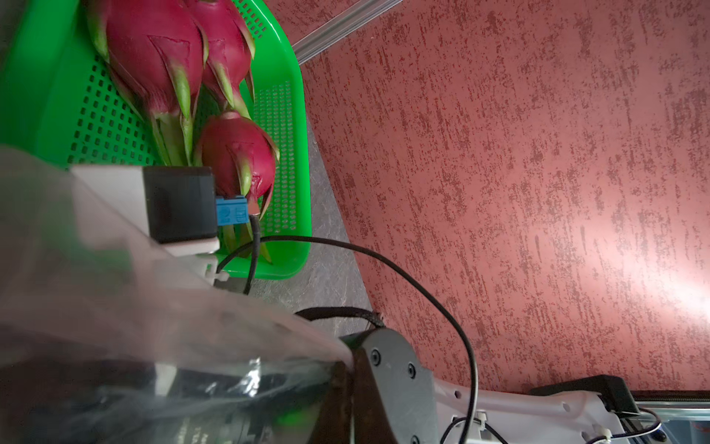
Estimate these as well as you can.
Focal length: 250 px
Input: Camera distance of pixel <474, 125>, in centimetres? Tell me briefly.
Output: The z-distance from the camera to pixel <474, 125> is 57.6 cm.
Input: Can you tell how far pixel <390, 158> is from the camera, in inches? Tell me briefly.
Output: The depth of pixel <390, 158> is 25.8 in.
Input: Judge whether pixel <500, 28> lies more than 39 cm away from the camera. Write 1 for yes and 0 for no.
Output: 1
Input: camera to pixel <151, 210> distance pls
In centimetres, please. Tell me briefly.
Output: From where the picture was taken, pixel <151, 210> is about 9.8 cm away.
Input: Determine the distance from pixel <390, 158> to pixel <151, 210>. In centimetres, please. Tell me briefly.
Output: The real-world distance between pixel <390, 158> and pixel <151, 210> is approximately 60.5 cm.
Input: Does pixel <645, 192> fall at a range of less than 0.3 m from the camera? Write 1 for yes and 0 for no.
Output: 0
